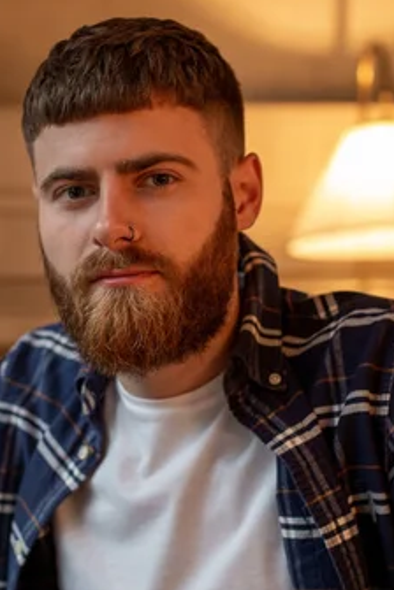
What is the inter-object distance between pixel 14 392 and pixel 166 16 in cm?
79

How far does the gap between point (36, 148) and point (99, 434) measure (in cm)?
33

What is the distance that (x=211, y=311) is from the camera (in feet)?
3.99

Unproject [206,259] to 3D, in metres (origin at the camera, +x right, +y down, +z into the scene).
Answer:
(0.01, -0.04, 1.21)

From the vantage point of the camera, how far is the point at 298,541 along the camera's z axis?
3.76ft

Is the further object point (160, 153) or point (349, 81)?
point (349, 81)

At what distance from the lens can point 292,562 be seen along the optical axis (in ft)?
3.77

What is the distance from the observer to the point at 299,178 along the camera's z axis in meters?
1.87

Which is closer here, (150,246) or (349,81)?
(150,246)

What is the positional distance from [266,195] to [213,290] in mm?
666

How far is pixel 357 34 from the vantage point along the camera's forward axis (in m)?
1.93

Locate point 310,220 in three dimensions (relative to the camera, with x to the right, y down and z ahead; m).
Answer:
(0.17, -0.11, 1.71)

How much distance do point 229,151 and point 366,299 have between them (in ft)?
0.75

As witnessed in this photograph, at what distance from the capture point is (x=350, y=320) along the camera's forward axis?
1.22 metres

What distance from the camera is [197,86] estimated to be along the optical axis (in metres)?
1.21

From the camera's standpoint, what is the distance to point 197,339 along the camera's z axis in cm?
121

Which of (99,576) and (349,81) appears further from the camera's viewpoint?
(349,81)

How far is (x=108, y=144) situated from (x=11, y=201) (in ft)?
2.18

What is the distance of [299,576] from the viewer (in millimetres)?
1145

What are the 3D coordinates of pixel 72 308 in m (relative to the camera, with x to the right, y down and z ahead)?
(-0.14, 0.01, 1.22)

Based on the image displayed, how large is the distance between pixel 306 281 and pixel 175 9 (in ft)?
1.67
